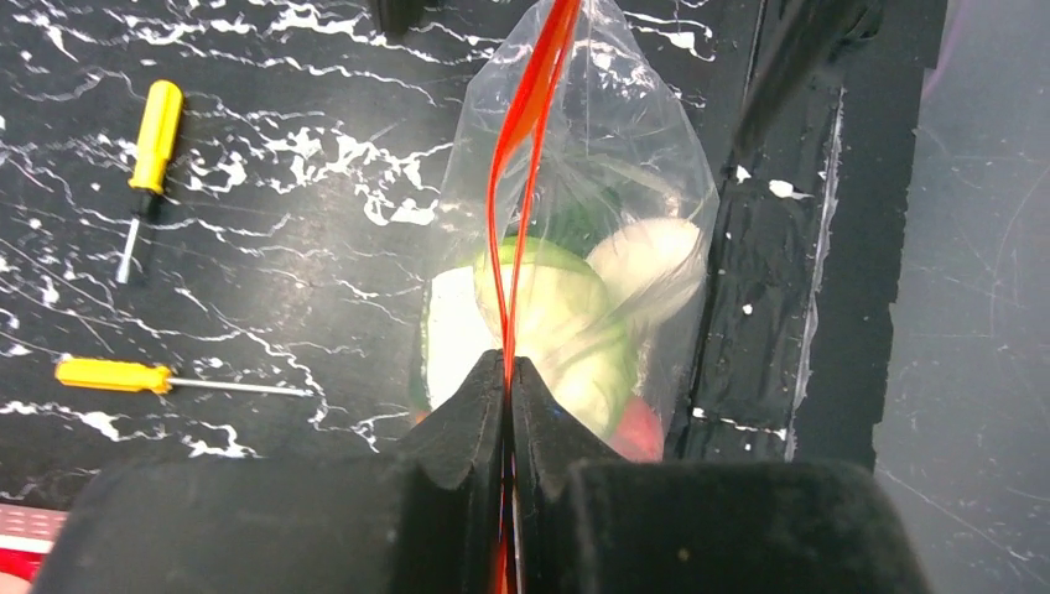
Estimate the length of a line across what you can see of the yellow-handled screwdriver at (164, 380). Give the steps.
Real size: about 16.2 cm
Edges: (56, 370), (309, 394)
Apparent size = sqrt((309 - 56)^2 + (394 - 370)^2) = 254 px
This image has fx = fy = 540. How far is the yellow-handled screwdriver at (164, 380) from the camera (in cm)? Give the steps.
Depth = focal length * real size / apparent size = 540 * 16.2 / 254 = 34.4 cm
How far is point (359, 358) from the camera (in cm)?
35.6
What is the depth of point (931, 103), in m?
0.379
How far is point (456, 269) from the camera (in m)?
0.366
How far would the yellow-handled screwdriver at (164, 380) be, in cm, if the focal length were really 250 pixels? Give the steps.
Depth = focal length * real size / apparent size = 250 * 16.2 / 254 = 15.9 cm
